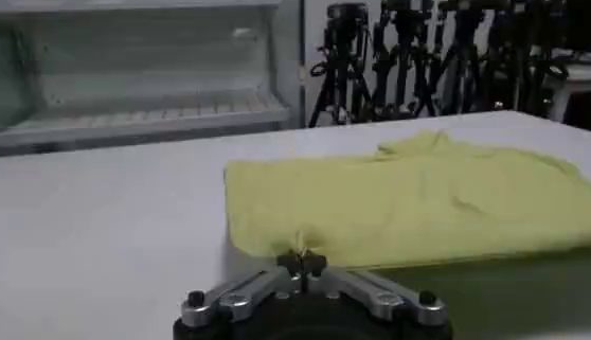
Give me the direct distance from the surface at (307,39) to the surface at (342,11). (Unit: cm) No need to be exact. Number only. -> 42
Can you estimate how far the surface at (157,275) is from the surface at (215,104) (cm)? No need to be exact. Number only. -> 103
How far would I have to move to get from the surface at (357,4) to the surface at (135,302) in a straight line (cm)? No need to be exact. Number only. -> 116
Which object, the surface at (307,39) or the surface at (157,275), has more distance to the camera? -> surface at (307,39)
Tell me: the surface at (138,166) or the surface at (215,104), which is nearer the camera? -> surface at (138,166)
